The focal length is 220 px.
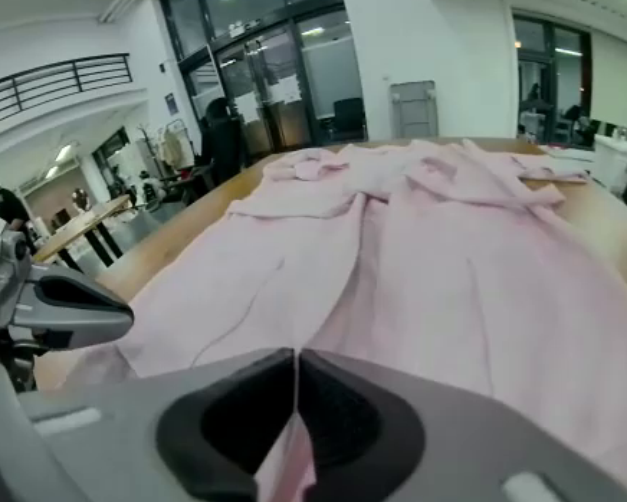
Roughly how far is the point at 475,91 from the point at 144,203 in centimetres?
644.7

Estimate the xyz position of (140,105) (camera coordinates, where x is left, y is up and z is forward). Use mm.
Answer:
(4014, 3402, 3564)

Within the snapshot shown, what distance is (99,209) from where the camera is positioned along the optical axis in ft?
3.986

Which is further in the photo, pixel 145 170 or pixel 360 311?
pixel 145 170

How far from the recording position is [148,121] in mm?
3781

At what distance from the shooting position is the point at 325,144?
3744 millimetres

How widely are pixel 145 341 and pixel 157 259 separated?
20.5cm

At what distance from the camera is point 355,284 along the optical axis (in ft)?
0.642

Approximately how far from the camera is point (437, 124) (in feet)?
8.748

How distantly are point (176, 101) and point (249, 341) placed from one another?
17.404ft

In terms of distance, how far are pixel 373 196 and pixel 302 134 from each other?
4028mm

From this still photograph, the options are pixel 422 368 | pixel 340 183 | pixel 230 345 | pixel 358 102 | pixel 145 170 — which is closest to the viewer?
pixel 422 368

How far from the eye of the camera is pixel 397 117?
9.255ft

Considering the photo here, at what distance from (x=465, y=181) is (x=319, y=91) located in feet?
12.836

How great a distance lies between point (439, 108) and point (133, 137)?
6.687 m

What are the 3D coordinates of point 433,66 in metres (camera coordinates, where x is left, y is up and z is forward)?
(-1.743, 2.564, 2.284)

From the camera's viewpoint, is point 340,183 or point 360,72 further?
point 360,72

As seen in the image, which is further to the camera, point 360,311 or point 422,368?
point 360,311

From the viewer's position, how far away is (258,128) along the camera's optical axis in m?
3.832

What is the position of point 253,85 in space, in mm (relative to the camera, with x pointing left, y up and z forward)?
(1068, 3067, 3312)

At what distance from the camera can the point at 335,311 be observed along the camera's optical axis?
0.176 metres

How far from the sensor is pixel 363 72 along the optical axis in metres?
2.630

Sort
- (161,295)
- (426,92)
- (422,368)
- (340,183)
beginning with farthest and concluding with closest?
(426,92) → (340,183) → (161,295) → (422,368)
